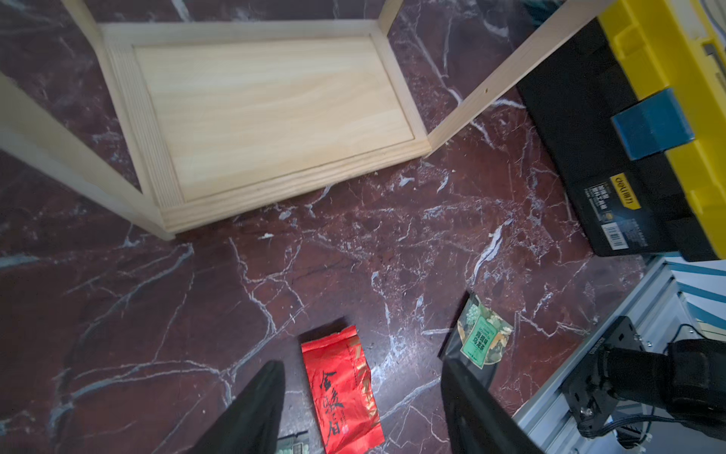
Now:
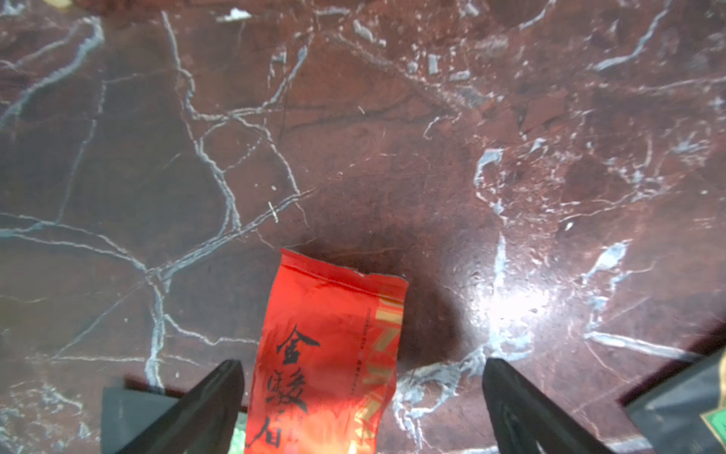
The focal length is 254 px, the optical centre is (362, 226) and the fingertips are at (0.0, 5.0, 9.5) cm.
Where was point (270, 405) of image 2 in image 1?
[328, 414]
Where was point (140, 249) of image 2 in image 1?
[215, 361]
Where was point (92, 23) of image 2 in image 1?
[187, 246]
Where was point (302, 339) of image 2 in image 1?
[329, 375]
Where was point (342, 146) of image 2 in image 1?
[320, 282]
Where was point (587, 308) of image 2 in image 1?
[418, 323]
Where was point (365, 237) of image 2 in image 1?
[335, 318]
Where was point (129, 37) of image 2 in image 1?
[209, 250]
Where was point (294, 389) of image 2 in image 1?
[334, 399]
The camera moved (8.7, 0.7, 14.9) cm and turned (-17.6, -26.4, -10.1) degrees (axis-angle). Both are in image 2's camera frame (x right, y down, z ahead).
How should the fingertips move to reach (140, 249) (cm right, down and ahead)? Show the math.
Match in image 1: (215, 361)
Lens distortion: small
Without the rotation = (215, 361) rotated by (17.6, 26.4, 10.1) degrees = (342, 249)
Disparity in x = 342 − 140 = 202 px
Pixels from centre = 342 − 362 = -20 px
Depth = (focal length × move right − pixels from centre × move ahead) / disparity = (254 × 8.7 − (-20) × 14.9) / 202 = (2209.8 − (-298)) / 202 = 2507.8 / 202 = 12.4 cm
Right of the camera = (x − centre x) × depth / focal length = (140 − 362) × 12.4 / 254 = -10.8 cm
Down from the camera = (y − centre y) × depth / focal length = (249 − 226) × 12.4 / 254 = 1.1 cm
Offset = (right, down, depth) − fingertips = (-10.8, 1.1, 12.4) − (0.0, 5.0, 9.5) = (-10.8, -3.9, 2.9) cm
If I closed now, would that point be between the fingertips? no
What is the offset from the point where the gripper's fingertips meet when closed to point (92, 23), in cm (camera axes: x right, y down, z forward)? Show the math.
Match in image 1: (187, 246)
Lens distortion: small
Without the rotation = (187, 246) rotated by (17.6, 26.4, 10.1) degrees = (328, 152)
Disparity in x = 328 − 92 = 236 px
Pixels from centre = 328 − 362 = -34 px
Depth = (focal length × move right − pixels from centre × move ahead) / disparity = (254 × 8.7 − (-34) × 14.9) / 236 = (2209.8 − (-506.6)) / 236 = 2716.4 / 236 = 11.5 cm
Right of the camera ≈ -12.3 cm
Down from the camera ≈ -8.6 cm
Offset = (right, down, depth) − fingertips = (-12.3, -8.6, 11.5) − (0.0, 5.0, 9.5) = (-12.3, -13.6, 2.0) cm
If I closed now, would that point be between the fingertips? no
